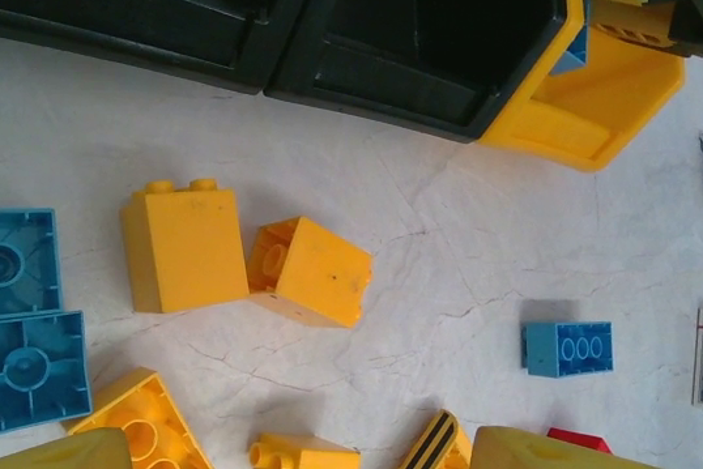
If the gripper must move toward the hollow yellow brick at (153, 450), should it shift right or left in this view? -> Left
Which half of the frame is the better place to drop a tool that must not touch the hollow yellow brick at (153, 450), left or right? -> Right
